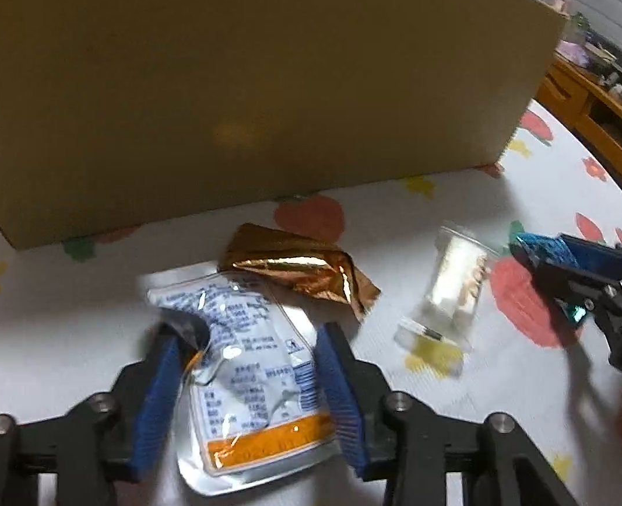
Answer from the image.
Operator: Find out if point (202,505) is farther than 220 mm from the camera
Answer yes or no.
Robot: No
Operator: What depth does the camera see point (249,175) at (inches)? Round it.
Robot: Roughly 6 in from the viewpoint.
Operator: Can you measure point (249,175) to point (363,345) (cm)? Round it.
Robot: 9 cm or so.
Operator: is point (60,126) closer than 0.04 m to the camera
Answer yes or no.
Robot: No
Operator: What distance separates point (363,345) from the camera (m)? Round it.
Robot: 0.13 m or so.
